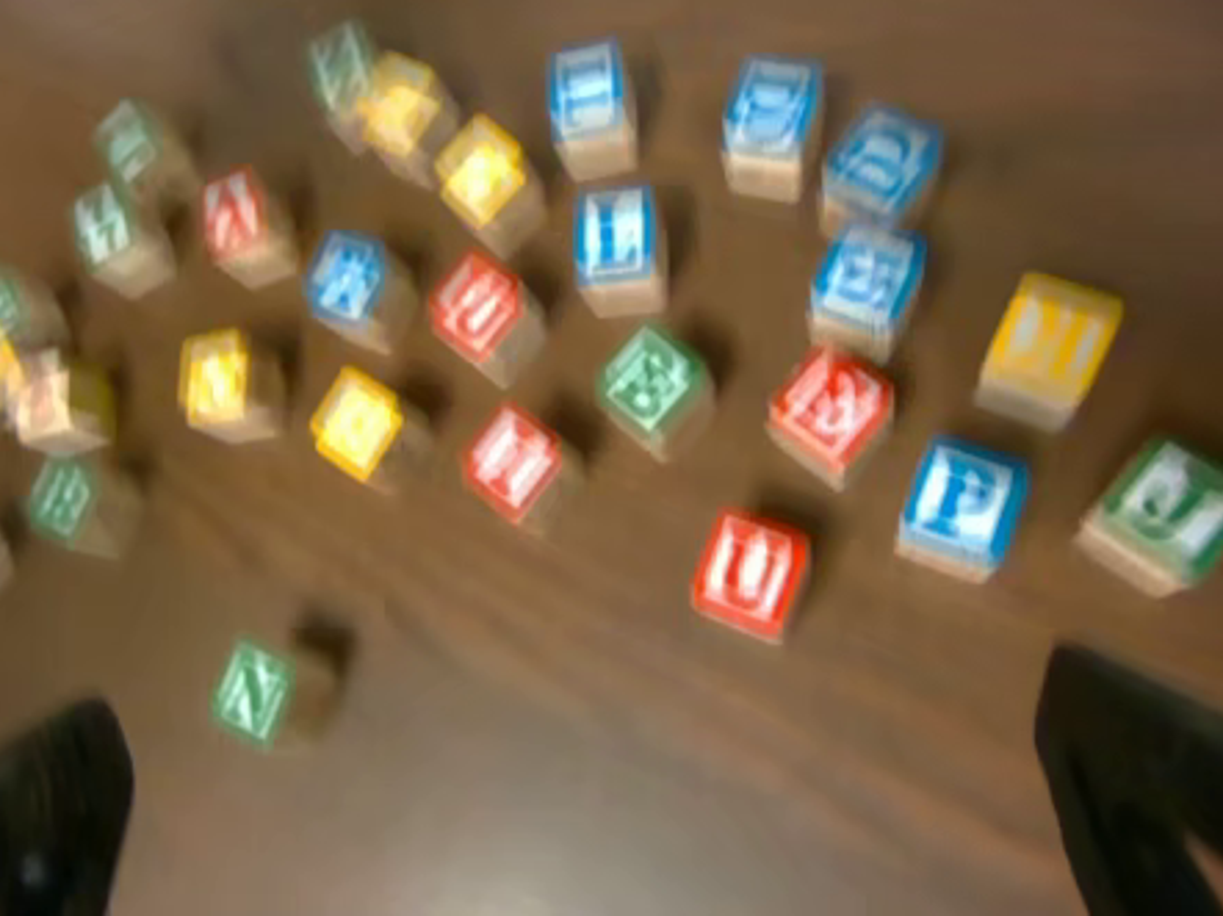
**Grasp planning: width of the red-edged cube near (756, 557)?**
1.3 in

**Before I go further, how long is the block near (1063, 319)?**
1.9 in

